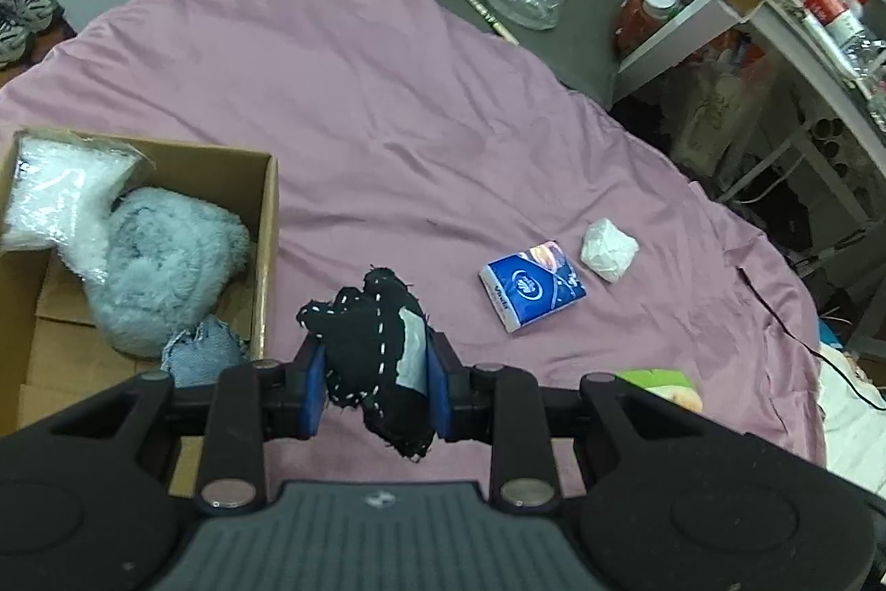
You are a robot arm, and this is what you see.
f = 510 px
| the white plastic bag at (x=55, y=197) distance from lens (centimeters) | 21.9 |
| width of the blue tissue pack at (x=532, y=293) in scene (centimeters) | 5.2 |
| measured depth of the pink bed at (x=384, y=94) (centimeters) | 44.2 |
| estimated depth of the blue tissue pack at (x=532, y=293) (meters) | 0.355 |
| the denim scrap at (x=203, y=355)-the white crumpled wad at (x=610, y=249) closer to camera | denim scrap |
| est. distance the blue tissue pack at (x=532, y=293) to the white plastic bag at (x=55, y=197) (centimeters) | 31.1 |
